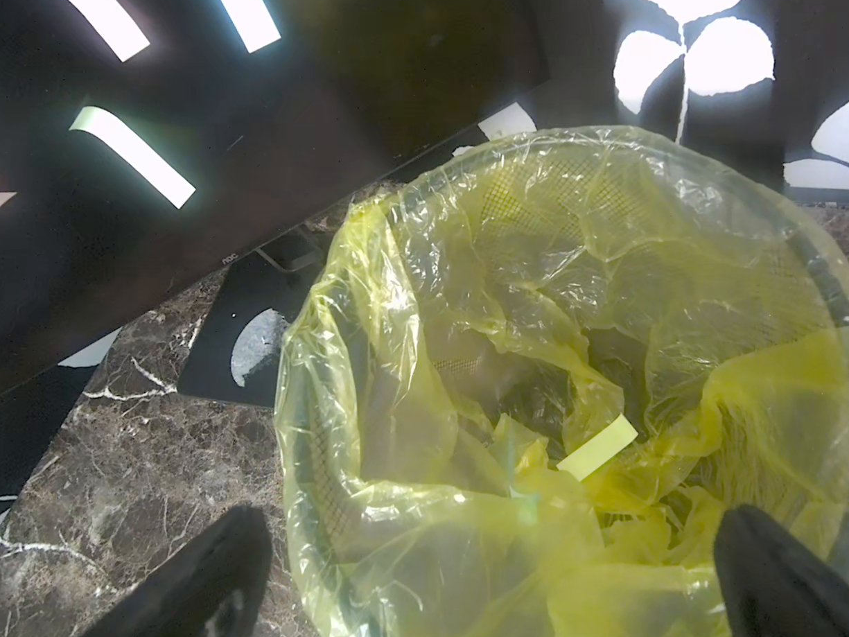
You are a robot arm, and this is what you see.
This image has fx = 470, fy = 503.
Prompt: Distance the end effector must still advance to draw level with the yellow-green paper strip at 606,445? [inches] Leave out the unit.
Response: 8.4

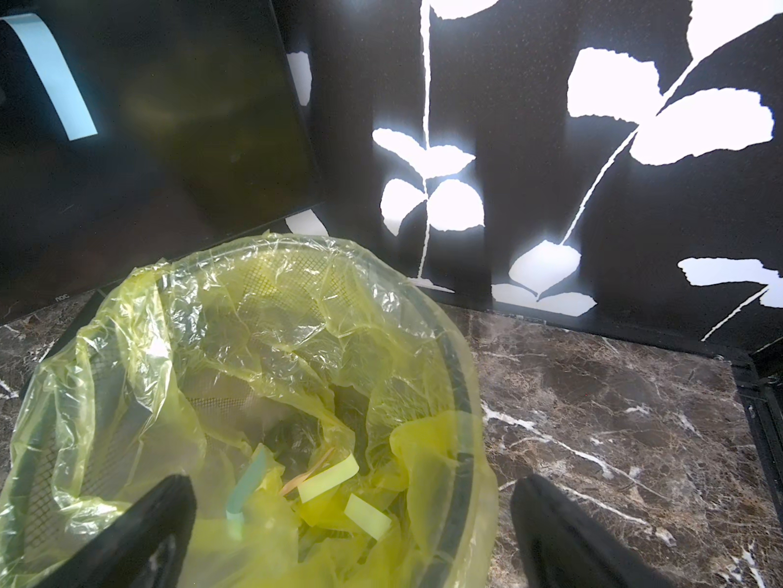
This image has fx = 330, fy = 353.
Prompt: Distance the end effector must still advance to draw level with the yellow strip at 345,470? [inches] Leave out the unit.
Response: 7.0

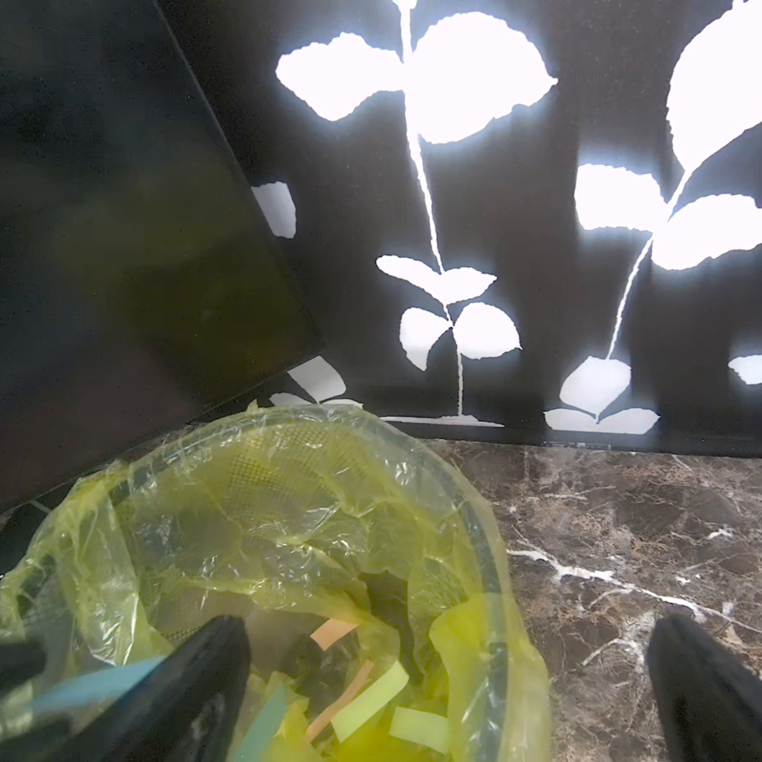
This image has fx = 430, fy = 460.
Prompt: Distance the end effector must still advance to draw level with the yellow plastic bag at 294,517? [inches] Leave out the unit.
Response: 7.0

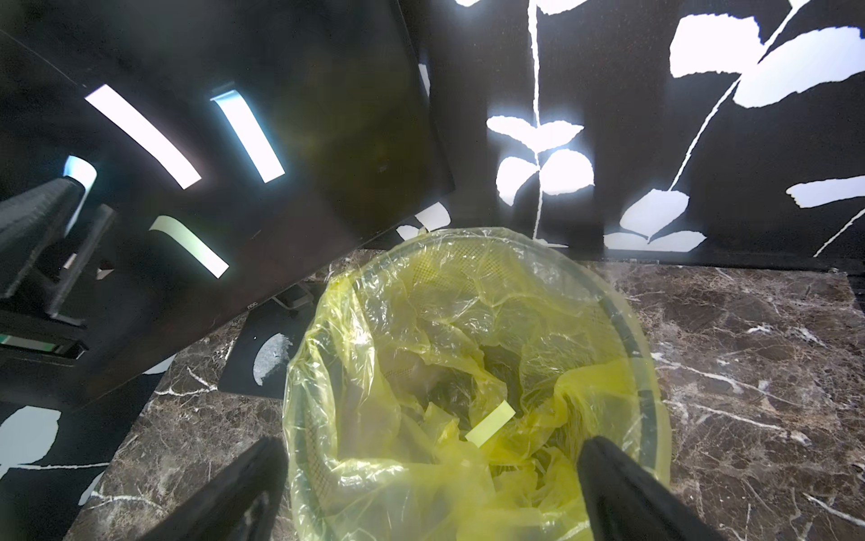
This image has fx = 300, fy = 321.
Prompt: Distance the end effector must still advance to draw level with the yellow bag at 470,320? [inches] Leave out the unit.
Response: 9.1

